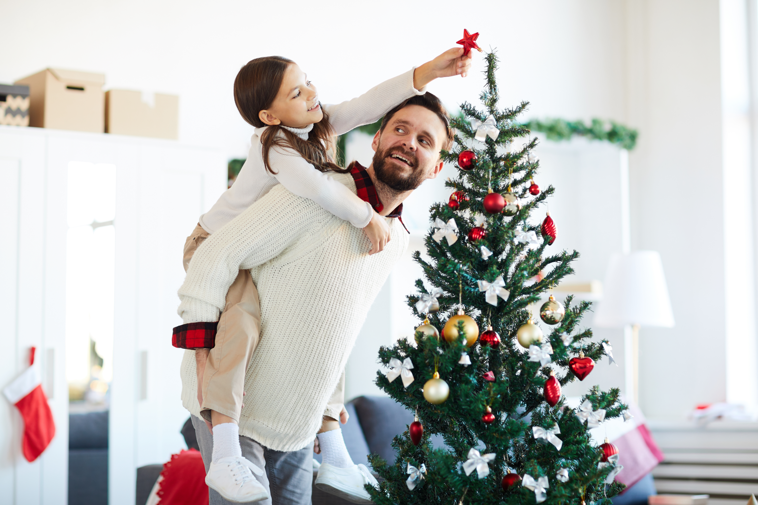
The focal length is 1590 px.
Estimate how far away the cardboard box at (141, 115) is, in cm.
623.0
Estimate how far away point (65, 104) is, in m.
5.944
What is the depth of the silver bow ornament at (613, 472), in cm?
360.1
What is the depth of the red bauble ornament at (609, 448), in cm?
363.2
